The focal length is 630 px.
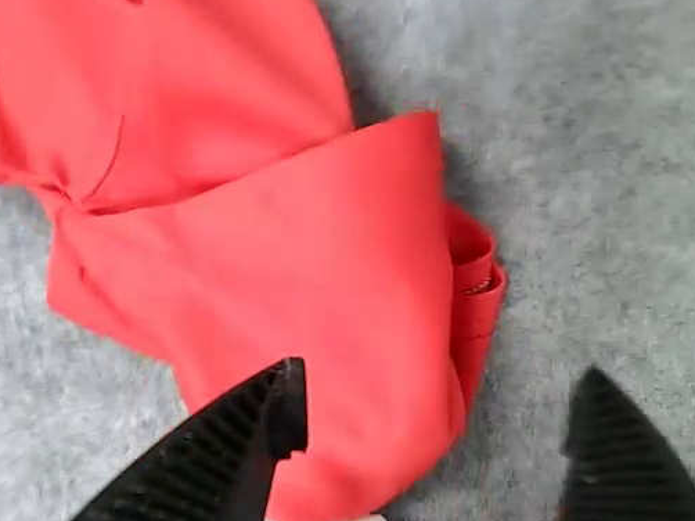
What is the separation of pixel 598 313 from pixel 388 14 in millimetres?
141

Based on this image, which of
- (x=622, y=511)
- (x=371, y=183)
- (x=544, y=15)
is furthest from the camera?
(x=544, y=15)

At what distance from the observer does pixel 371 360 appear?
191mm

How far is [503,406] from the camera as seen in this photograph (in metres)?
0.249

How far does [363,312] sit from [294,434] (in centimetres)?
7.3

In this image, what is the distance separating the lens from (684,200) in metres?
0.246

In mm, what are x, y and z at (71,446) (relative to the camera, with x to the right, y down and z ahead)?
(-112, 76, 253)

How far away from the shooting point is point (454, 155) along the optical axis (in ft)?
0.808

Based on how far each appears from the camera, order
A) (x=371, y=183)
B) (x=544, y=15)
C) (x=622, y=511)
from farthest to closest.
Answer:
(x=544, y=15), (x=371, y=183), (x=622, y=511)

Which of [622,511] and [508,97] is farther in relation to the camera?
[508,97]

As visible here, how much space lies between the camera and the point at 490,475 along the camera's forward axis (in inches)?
9.85

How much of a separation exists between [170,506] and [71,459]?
0.635 ft

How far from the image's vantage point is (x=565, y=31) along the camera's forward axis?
24.3 cm

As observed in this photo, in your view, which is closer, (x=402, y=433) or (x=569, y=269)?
(x=402, y=433)

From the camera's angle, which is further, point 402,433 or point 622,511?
point 402,433

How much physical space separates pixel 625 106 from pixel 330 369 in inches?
5.96

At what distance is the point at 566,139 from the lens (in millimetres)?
245

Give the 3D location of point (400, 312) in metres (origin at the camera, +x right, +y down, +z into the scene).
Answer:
(0.016, 0.015, 0.186)

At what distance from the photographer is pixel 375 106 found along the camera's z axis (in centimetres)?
24.6

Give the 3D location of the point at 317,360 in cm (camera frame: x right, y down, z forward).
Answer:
(-0.9, 3.2, 19.9)

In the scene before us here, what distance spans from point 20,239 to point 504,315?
19.4 centimetres

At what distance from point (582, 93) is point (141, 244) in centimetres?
17.2

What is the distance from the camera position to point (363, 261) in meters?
0.185
